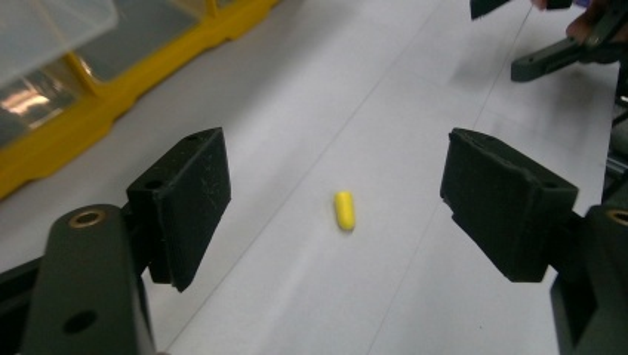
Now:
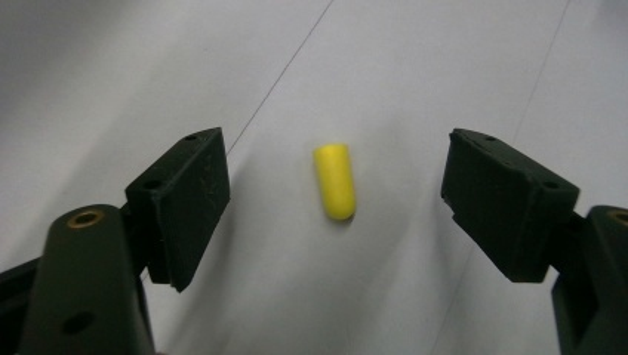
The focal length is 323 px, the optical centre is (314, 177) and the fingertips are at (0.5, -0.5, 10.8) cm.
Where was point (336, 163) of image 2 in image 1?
[346, 199]
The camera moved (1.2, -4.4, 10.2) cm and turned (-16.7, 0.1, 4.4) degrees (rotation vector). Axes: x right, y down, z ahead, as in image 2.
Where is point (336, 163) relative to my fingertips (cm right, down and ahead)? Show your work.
In image 1: (346, 199)
Lens distortion: small
Without the rotation = (346, 199) rotated by (16.7, -0.1, -4.4) degrees = (344, 101)
Shift in y = 101 − 163 = -62 px
Pixels from centre = 101 − 177 = -76 px
Depth = (focal length × move down − pixels from centre × move ahead) ÷ shift = (323 × (-4.4) − (-76) × 10.2) ÷ (-62) = (-1421.2 − (-775.2)) ÷ (-62) = -646 ÷ (-62) = 10.4 cm
Right of the camera = (x − centre x) × depth ÷ focal length = (336 − 314) × 10.4 ÷ 323 = 0.7 cm
Down from the camera = (y − centre y) × depth ÷ focal length = (163 − 177) × 10.4 ÷ 323 = -0.5 cm
Offset = (right, down, depth) − fingertips = (0.7, -0.5, 10.4) − (0.5, -0.5, 10.8) = (0.2, 0.0, -0.4) cm
Would closing now pinch that exact spot? yes
